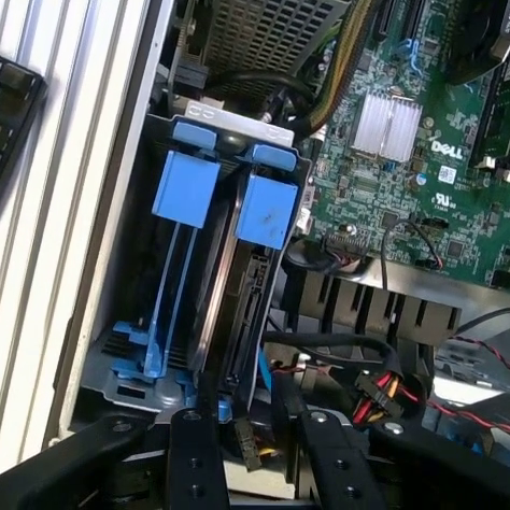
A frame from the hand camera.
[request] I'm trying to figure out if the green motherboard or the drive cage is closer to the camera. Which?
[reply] Should be the drive cage.
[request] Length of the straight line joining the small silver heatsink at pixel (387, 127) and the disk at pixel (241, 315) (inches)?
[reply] Best guess: 8.2 in.
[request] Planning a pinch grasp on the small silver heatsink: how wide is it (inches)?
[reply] Somewhere near 1.7 in.
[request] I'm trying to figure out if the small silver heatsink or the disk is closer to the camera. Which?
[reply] the disk
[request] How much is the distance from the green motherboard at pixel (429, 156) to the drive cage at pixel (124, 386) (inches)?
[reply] Around 11.0 in.
